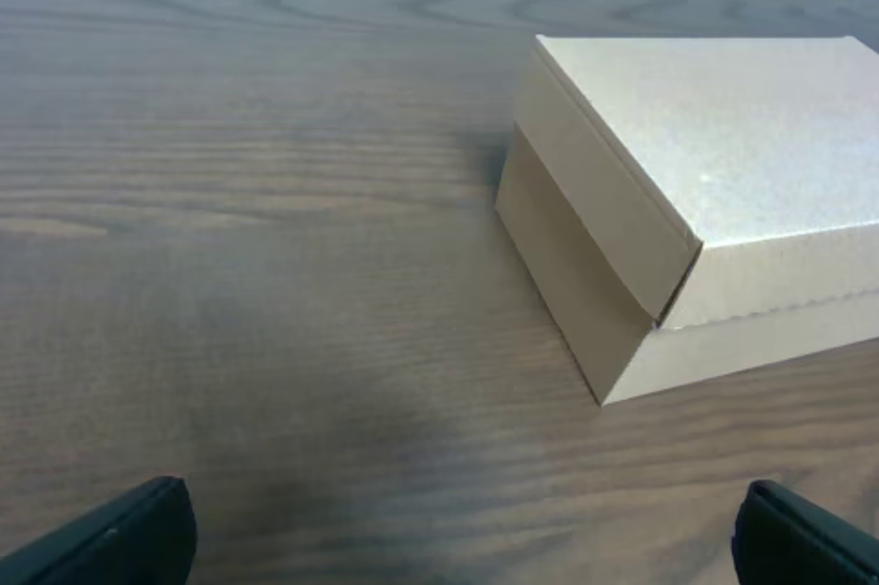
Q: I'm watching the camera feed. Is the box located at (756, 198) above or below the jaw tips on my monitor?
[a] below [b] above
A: [b] above
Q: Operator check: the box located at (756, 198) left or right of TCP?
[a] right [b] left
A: [a] right
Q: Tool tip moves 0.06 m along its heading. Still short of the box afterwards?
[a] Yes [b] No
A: [a] Yes
